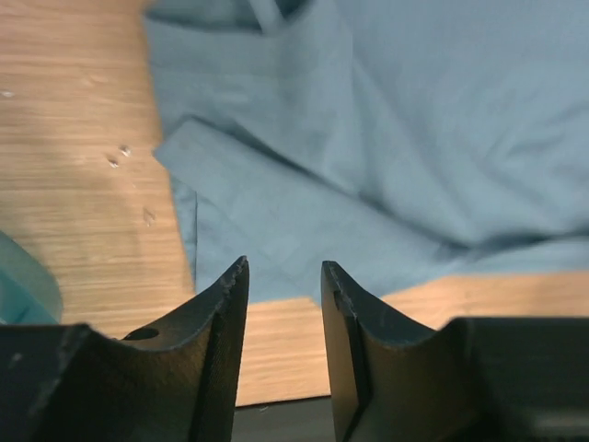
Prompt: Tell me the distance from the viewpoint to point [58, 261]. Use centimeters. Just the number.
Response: 24.5

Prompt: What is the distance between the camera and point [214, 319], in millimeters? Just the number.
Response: 86

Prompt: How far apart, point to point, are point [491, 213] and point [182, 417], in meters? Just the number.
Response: 0.287

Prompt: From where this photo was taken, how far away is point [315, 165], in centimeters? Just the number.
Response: 22.9

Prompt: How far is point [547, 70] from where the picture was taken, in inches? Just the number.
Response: 9.4

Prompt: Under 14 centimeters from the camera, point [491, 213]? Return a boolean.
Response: False

